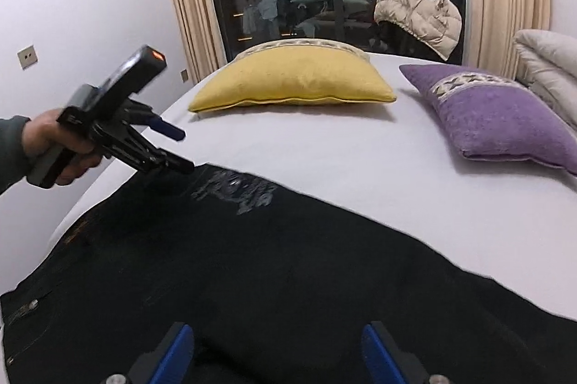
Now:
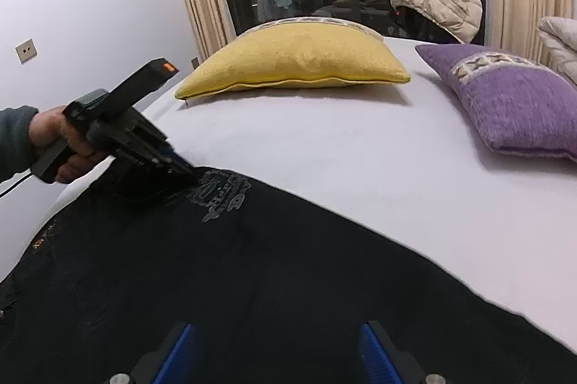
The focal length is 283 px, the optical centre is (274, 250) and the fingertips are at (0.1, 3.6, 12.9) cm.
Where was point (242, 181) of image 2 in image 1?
[267, 183]
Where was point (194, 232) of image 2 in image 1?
[219, 225]
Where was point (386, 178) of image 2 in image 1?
[379, 182]
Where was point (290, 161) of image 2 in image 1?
[301, 168]
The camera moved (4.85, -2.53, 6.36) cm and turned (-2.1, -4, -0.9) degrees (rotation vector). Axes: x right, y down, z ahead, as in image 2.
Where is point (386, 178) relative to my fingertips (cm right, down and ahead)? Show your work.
Same point in image 1: (379, 182)
Lens distortion: too large to triangulate
Estimated depth ≈ 27.6 cm
Right of the camera ≈ 11.8 cm
Down from the camera ≈ -7.5 cm
From the fingertips = (right, down, depth) - fingertips = (11.8, -7.5, 27.6) - (0.1, 3.6, 12.9) = (11.7, -11.1, 14.7) cm
Between the fingers? no
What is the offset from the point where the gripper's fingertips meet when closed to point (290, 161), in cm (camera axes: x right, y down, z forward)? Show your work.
Same point in image 1: (301, 168)
Lens distortion: small
Corrected for the turn = (301, 168) rotated by (2.1, 4, 0.9) degrees = (323, 156)
Shift in x = 323 - 290 = 33 px
Pixels from centre = 323 - 274 = 49 px
Depth = (focal length · move right - pixels from centre · move ahead) / shift = (283 · 4.85 - 49 · 6.36) / 33 = (1372.55 - 311.64) / 33 = 1060.91 / 33 = 32.1 cm
Right of the camera ≈ 1.9 cm
Down from the camera ≈ -10.5 cm
From the fingertips = (right, down, depth) - fingertips = (1.9, -10.5, 32.1) - (0.1, 3.6, 12.9) = (1.8, -14.1, 19.2) cm
Between the fingers? no
